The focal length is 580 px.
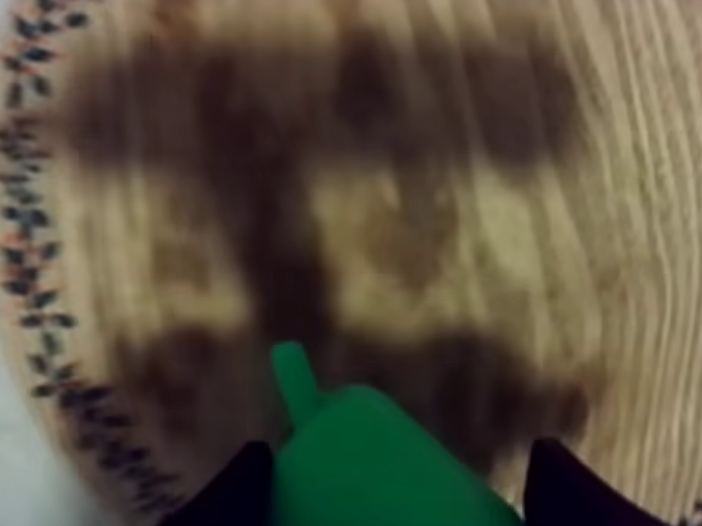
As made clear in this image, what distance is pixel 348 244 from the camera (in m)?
0.17

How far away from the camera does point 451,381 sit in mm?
176

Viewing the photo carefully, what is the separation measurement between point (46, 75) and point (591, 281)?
0.608ft

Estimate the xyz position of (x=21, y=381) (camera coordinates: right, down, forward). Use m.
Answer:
(-0.120, 0.042, 0.181)

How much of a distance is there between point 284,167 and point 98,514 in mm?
171

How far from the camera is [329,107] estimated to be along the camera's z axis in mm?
162

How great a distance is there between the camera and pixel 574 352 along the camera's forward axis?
17.0cm

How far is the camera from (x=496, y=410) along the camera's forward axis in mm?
177

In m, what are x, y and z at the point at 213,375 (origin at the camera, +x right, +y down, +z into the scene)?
(-0.045, 0.036, 0.182)

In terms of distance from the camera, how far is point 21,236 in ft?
0.56

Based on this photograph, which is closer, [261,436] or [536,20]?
[536,20]

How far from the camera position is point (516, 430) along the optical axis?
0.18 meters

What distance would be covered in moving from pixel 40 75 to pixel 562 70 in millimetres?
164

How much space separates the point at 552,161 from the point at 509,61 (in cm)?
3.2

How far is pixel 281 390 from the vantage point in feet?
0.59

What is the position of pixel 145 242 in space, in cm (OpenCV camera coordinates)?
(-6.5, -0.6, 17.4)

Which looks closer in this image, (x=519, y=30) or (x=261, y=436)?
(x=519, y=30)

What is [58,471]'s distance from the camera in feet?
0.69

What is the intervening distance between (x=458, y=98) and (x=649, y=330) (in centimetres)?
9.4

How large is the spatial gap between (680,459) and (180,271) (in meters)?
0.18
